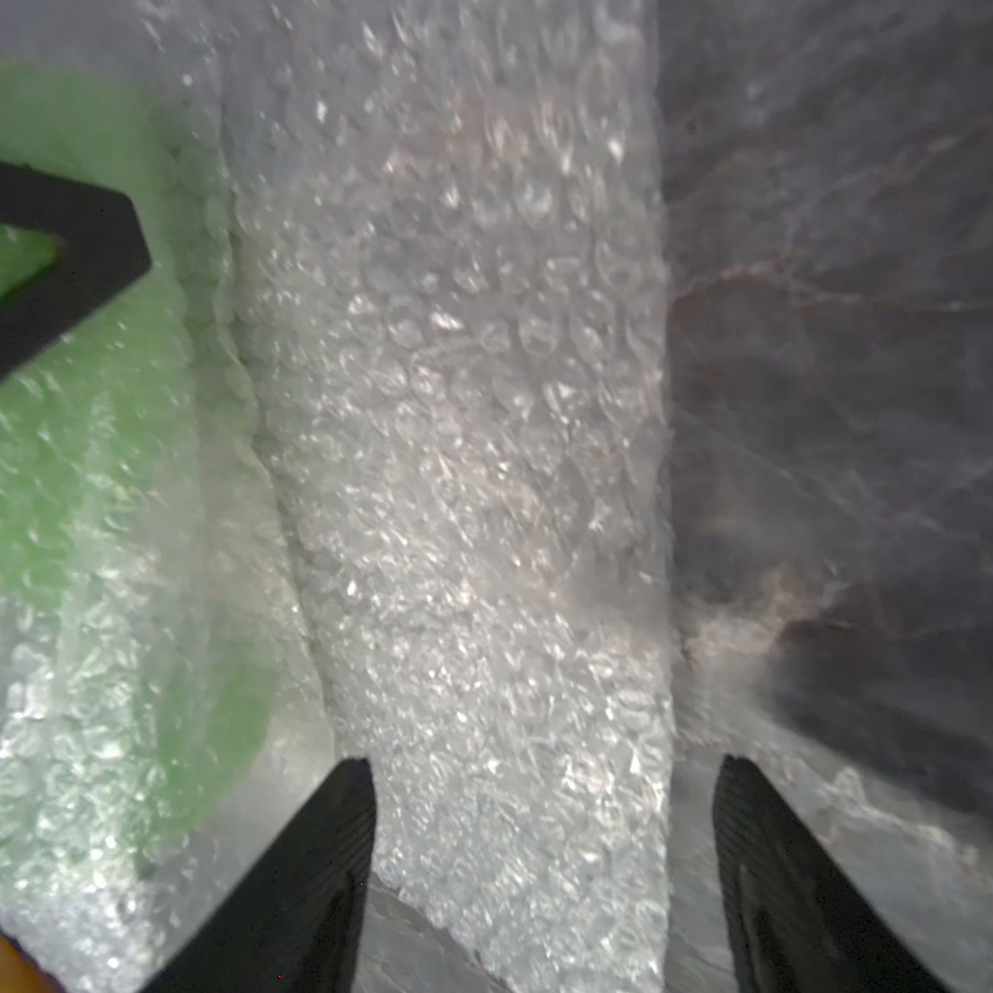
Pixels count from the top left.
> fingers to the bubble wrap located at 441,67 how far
0.118 metres in a straight line.
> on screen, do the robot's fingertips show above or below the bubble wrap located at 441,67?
The robot's fingertips appear below the bubble wrap located at 441,67 in the camera image.
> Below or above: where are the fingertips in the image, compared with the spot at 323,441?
The fingertips appear below the spot at 323,441 in the image.
